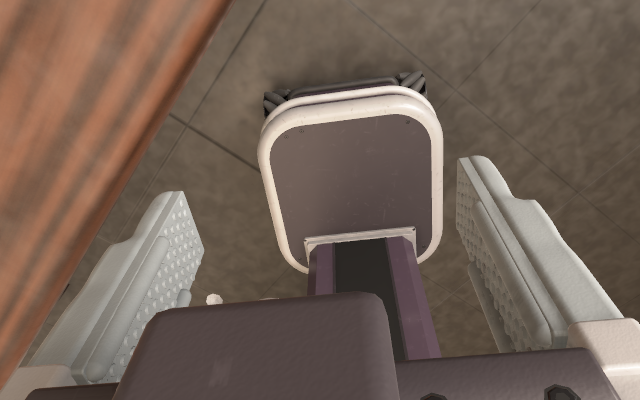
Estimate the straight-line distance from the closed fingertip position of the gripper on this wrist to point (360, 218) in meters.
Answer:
0.869

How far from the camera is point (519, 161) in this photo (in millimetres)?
1209

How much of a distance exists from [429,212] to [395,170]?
5.51 inches

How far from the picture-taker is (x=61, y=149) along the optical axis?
36.6 cm

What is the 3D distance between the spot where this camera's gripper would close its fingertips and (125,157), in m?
0.274

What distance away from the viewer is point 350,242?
3.374ft

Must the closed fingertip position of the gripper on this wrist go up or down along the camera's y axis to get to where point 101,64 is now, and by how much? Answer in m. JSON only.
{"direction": "up", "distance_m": 0.104}

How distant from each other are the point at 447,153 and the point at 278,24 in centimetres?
55.7

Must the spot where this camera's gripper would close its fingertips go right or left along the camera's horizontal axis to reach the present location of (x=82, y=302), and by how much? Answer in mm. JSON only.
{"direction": "left", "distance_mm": 60}

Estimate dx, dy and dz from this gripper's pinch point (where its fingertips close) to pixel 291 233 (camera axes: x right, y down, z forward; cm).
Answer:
(-6.9, 7.8, 89.0)

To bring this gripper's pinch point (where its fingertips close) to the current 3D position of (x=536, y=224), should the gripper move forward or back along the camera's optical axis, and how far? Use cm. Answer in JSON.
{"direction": "back", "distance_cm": 4.8}

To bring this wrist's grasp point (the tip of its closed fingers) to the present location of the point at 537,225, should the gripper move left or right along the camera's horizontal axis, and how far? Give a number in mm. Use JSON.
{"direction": "right", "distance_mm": 54}

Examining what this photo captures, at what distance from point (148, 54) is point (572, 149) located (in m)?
1.185

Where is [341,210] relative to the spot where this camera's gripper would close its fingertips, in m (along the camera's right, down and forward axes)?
(0.049, 0.022, 0.852)

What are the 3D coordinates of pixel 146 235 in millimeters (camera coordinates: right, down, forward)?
(-52, 11, 132)

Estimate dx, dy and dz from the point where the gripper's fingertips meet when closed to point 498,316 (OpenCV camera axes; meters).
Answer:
(0.047, 0.028, -0.042)

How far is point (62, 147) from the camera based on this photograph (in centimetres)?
36.5

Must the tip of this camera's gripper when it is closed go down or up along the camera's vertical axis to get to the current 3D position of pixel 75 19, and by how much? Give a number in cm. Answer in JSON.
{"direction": "up", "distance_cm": 13.1}

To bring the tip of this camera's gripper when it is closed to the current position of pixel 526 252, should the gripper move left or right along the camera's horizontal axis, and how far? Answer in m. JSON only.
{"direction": "right", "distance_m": 0.048}

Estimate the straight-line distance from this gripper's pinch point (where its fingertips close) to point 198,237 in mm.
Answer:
48
